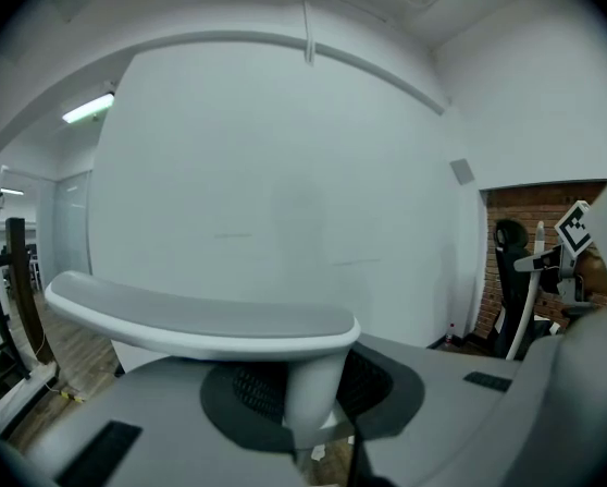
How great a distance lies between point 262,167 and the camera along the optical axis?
2.003ft

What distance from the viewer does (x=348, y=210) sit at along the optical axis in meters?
0.732

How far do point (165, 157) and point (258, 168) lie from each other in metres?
0.377

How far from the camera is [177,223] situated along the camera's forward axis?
0.528 meters

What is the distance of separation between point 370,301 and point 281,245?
548mm

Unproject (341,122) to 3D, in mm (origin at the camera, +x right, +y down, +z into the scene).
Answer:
(182, -598, 698)

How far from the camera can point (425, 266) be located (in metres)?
0.920

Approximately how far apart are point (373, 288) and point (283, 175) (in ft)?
2.271

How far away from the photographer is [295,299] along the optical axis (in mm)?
676

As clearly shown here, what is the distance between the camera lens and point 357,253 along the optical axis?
2.476 ft

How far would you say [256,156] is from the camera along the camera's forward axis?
59.9 cm

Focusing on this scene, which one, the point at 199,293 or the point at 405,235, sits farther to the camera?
the point at 405,235

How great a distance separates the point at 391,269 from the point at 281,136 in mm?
847

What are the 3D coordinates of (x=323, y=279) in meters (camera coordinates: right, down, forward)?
(0.089, 0.159, 0.709)

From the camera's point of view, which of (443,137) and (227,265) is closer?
(227,265)

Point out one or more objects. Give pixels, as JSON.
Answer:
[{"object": "dustpan handle", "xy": [202, 321]}]

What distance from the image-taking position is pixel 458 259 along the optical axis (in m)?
1.062

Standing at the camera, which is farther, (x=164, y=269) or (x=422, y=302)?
(x=422, y=302)
